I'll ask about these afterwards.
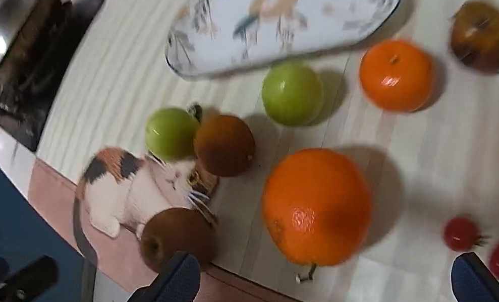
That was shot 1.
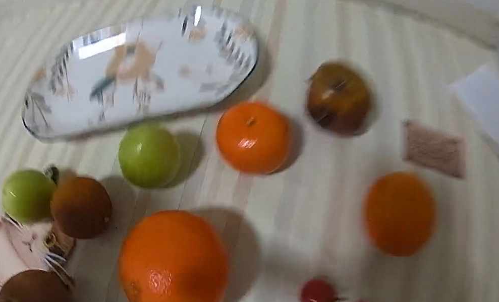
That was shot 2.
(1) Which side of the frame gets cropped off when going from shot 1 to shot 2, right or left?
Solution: Left.
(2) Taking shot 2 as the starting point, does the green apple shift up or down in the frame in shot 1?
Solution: Up.
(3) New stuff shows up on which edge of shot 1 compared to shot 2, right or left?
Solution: Left.
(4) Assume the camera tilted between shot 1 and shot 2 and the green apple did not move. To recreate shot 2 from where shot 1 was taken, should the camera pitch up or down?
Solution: Up.
